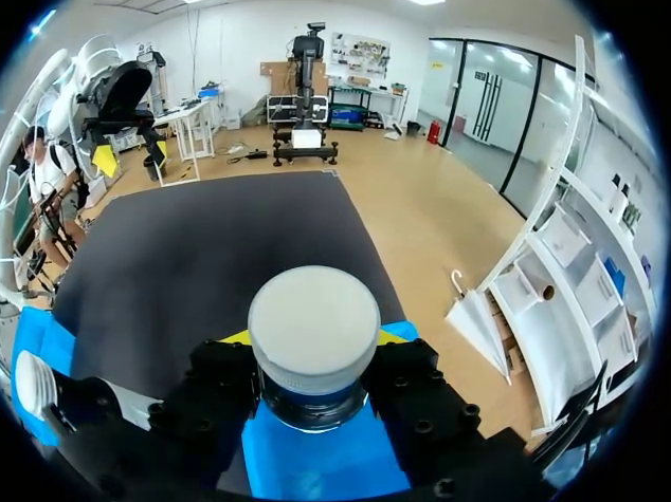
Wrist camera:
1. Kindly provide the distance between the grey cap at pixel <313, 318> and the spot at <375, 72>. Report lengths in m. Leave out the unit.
4.619
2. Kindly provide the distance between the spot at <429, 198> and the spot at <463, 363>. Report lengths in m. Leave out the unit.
1.606
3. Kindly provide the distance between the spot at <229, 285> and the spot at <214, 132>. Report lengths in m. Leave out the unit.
3.617
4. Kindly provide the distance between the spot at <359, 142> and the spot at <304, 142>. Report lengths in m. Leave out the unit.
1.124
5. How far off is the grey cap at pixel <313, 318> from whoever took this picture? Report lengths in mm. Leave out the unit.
59
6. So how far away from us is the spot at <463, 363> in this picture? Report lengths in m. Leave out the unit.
0.951
